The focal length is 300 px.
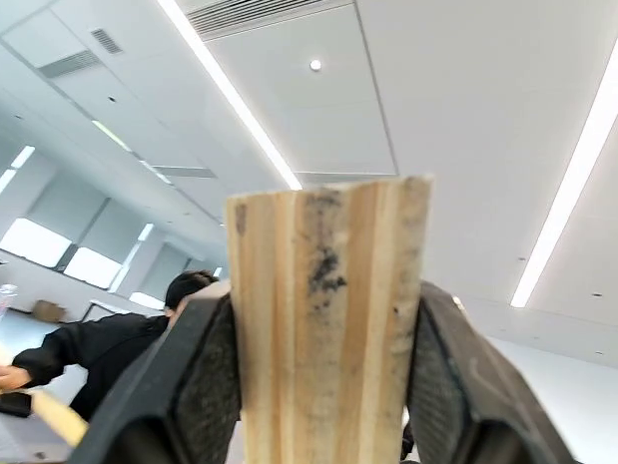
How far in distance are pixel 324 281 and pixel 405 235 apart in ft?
0.067

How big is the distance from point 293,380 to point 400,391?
2.7 centimetres

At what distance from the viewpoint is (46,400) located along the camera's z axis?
0.840 meters

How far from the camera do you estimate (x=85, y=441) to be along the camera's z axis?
0.157ft

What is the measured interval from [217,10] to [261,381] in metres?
1.912

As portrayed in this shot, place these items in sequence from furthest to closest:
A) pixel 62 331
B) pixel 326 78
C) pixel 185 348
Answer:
pixel 326 78
pixel 62 331
pixel 185 348

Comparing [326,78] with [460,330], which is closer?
[460,330]

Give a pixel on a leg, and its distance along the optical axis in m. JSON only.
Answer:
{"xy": [325, 240], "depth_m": 0.066}

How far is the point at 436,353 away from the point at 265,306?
3.9 centimetres

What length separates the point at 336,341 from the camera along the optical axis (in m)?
0.070

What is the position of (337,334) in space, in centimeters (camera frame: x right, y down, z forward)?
(0.7, 2.4, 7.0)

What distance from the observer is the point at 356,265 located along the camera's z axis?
0.067 m

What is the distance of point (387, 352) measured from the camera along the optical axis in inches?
2.76

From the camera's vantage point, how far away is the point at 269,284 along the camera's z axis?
7.0cm

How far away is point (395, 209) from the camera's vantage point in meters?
0.065

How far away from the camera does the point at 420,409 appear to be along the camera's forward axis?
0.224ft

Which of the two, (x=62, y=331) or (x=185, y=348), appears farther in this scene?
(x=62, y=331)

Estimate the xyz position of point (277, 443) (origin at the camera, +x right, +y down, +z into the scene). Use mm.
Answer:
(-9, 58, 79)
